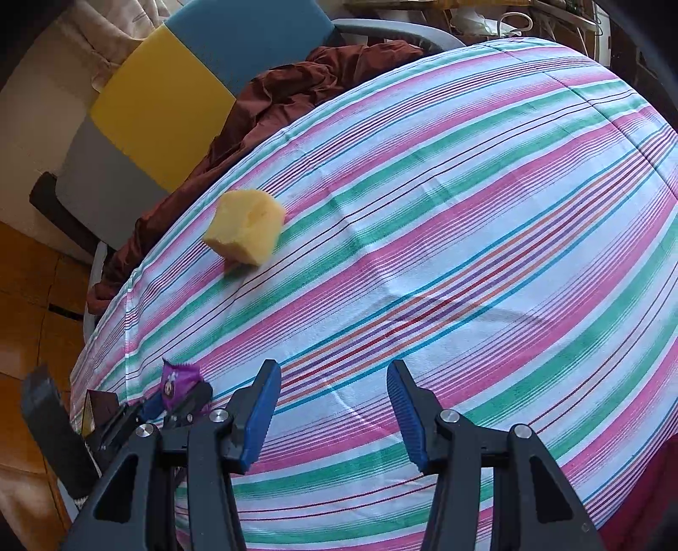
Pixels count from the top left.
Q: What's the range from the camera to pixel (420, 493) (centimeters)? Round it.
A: 11 centimeters
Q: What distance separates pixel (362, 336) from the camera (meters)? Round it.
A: 0.16 meters
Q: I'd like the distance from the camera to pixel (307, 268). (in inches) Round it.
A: 8 inches
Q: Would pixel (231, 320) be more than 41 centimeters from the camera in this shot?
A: no
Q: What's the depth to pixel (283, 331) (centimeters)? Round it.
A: 19 centimeters
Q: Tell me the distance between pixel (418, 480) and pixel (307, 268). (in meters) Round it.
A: 0.16 meters
